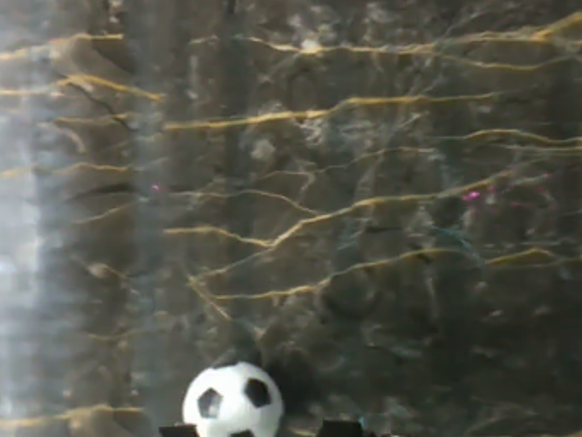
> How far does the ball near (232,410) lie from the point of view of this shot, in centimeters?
26.3
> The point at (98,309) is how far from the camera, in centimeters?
30.6
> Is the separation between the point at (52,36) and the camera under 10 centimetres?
No
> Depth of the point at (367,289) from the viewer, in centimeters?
29.0
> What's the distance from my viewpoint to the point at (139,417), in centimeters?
30.5
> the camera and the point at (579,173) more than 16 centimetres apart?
Yes
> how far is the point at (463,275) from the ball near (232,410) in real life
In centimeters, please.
9.7
